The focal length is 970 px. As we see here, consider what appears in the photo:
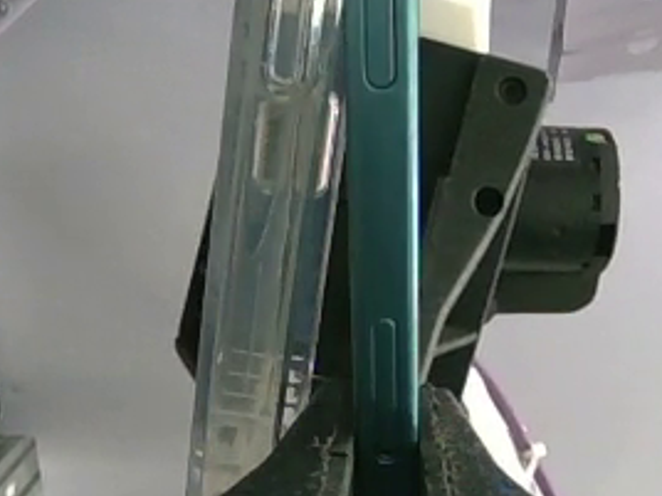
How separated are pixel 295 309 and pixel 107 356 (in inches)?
29.34

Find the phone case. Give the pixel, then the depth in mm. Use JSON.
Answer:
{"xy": [282, 57], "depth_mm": 99}

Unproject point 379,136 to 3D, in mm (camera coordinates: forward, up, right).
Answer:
(101, 11, 5)

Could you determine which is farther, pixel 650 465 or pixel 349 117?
pixel 650 465

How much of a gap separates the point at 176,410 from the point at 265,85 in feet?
2.511

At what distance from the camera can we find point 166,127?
0.780 metres

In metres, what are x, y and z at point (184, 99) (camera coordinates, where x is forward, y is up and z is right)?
(0.775, 0.116, -0.114)

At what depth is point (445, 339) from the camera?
0.246m

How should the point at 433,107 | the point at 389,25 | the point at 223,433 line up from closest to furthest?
the point at 389,25 → the point at 223,433 → the point at 433,107

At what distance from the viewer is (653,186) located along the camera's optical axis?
742 mm

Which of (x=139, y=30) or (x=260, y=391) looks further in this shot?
(x=139, y=30)

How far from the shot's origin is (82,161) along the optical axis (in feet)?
2.589

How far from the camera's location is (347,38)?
98 mm

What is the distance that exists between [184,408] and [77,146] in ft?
0.775

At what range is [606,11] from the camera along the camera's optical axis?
57.1 centimetres

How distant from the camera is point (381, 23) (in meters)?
0.098

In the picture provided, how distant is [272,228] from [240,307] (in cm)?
1.1

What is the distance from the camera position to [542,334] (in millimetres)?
787
